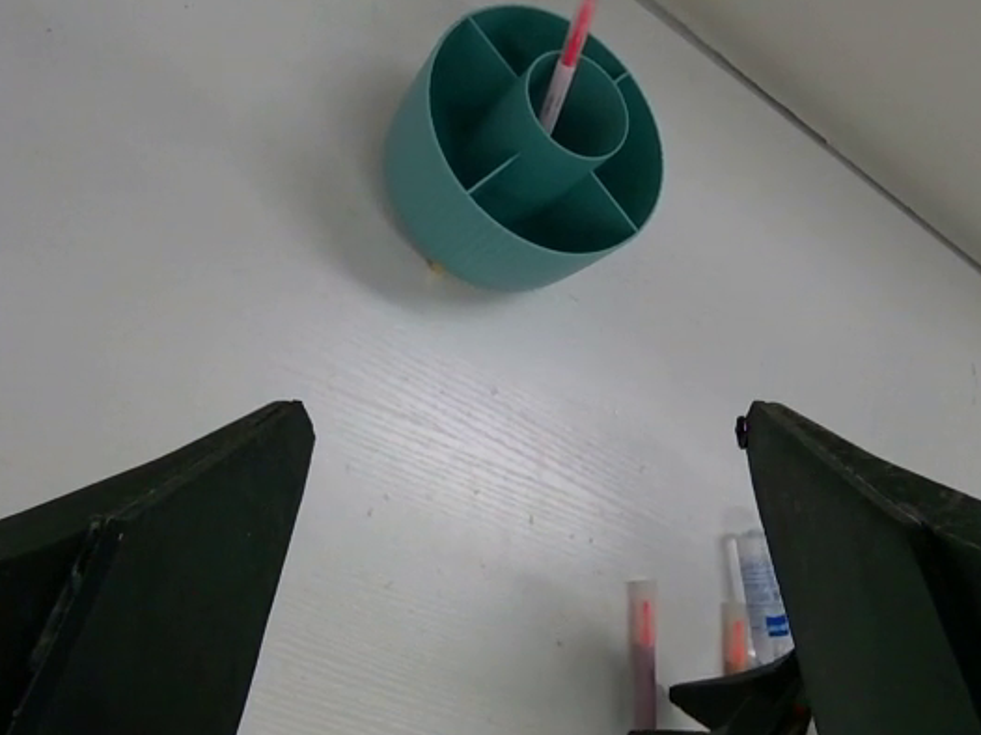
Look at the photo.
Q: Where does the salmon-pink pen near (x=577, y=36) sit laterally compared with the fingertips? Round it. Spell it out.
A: right by two centimetres
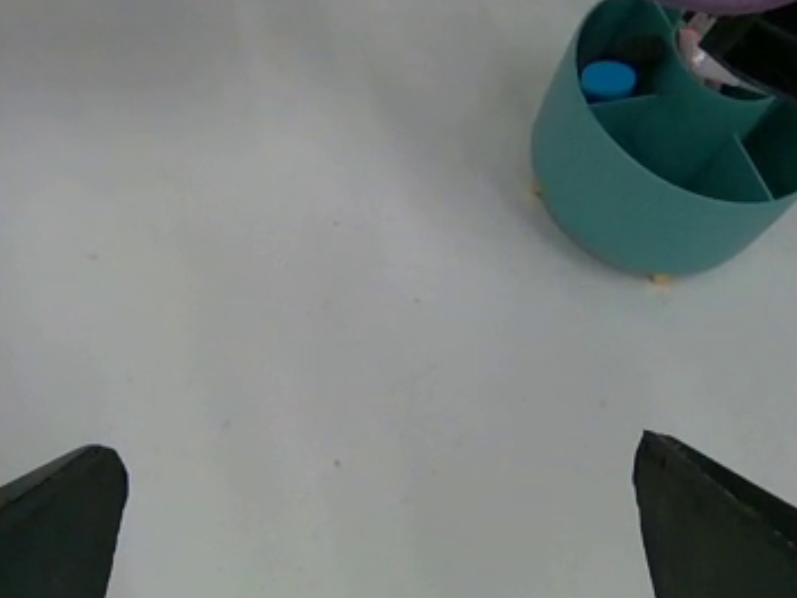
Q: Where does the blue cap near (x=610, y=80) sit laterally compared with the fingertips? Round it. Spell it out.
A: right by ten centimetres
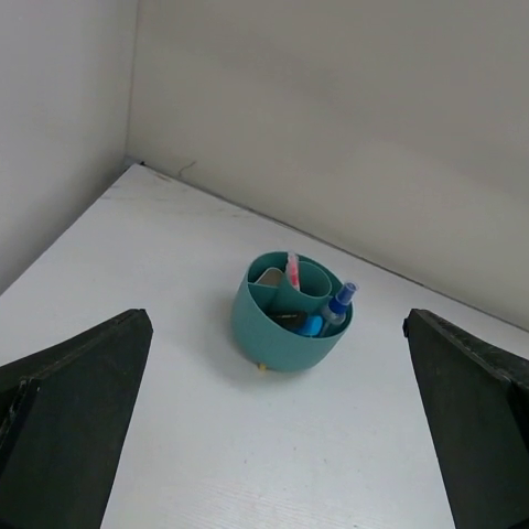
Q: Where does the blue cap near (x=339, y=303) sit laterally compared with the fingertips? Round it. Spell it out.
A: right by six centimetres
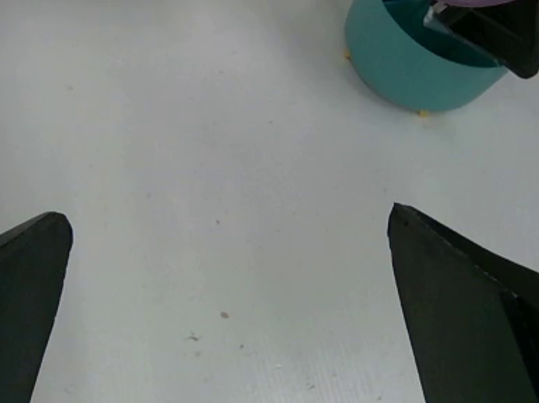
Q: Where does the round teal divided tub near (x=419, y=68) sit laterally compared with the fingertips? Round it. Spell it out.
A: right by fourteen centimetres
